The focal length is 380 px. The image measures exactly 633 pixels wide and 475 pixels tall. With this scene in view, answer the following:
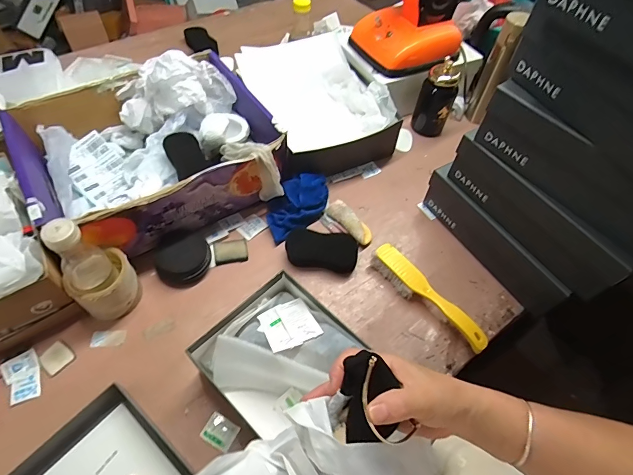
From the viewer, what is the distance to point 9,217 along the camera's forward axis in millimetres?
527

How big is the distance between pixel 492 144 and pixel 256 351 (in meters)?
0.458

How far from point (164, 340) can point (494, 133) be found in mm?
589

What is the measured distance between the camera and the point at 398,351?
602 millimetres

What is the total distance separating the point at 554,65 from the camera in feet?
1.572

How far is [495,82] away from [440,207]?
0.330 metres

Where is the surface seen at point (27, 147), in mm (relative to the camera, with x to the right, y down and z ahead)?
(-496, -154, 656)

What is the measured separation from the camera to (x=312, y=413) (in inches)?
12.70

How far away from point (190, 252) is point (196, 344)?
0.200 metres

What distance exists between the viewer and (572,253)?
530mm

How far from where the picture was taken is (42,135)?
0.684 m

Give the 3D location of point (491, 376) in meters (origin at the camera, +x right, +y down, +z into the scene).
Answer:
(0.470, 0.373, 1.024)

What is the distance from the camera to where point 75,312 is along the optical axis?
588 millimetres

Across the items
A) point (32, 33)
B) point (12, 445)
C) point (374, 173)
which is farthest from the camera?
point (32, 33)

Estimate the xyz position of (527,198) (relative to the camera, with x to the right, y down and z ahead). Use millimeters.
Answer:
(311, -58, 563)

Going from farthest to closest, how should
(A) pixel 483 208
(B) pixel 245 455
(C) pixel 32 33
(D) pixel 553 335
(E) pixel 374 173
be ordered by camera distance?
1. (C) pixel 32 33
2. (D) pixel 553 335
3. (E) pixel 374 173
4. (A) pixel 483 208
5. (B) pixel 245 455

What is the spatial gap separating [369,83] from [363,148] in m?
0.139

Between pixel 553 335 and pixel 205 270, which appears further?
pixel 553 335

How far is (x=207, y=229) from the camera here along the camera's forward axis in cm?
70.1

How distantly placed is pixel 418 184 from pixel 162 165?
1.657 ft

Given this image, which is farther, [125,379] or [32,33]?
[32,33]

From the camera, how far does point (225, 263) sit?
675 millimetres

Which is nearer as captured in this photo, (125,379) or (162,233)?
(125,379)
